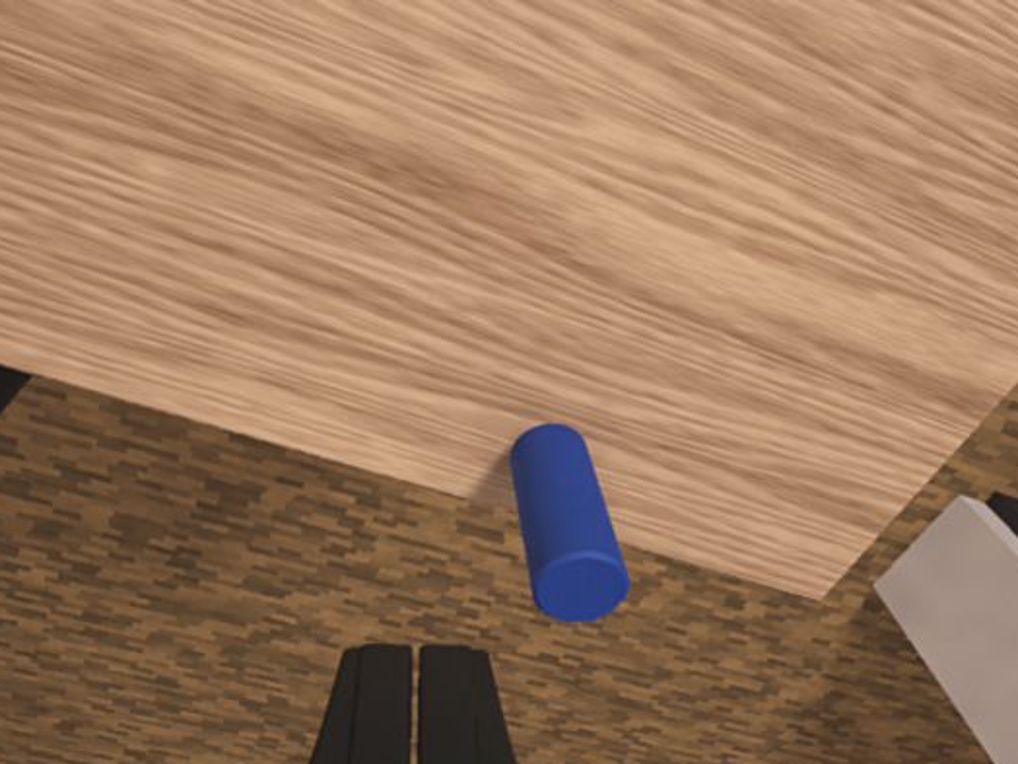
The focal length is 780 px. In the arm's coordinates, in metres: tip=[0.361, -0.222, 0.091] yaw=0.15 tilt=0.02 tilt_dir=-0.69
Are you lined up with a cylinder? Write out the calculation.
Cylinder: pixel (566, 525)
Where the gripper would land: (416, 420)
Gap right in the image ≈ 0.033 m
Gap up in the image ≈ 0.000 m
Image right, in the arm's axes = (cos(yaw), sin(yaw)) = (cos(0.15), sin(0.15)) = (0.989, 0.149)
Image up, in the arm's axes = (-sin(yaw), cos(yaw)) = (-0.149, 0.989)
Move = gap right × image right + gap up × image up = 0.033 × (0.989, 0.149) + 0.000 × (-0.149, 0.989) = (0.033, 0.005) m
New position = tip + move = (0.361, -0.222) + (0.033, 0.005) = (0.394, -0.217) m
Distance to move = √(0.033² + 0.005²) = 0.033 m
Lined up (within 0.02 m)? 0.033 ≥ 0.02, so no
